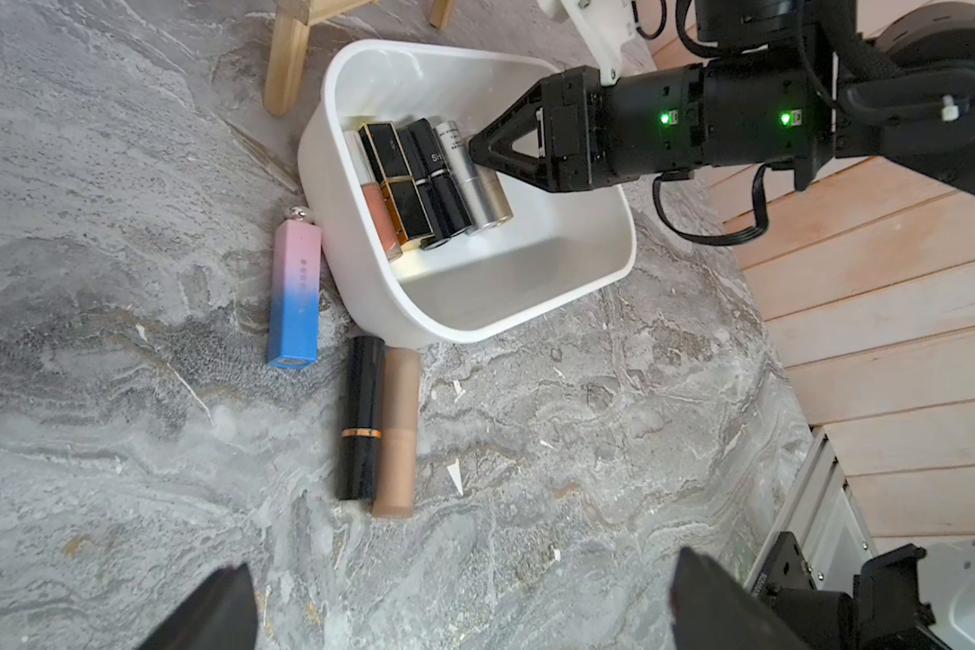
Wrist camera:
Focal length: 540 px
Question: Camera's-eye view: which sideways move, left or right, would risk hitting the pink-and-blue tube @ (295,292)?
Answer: Left

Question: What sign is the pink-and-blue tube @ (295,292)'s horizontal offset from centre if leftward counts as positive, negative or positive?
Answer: Positive

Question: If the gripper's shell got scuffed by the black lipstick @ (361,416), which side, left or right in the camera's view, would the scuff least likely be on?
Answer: Right

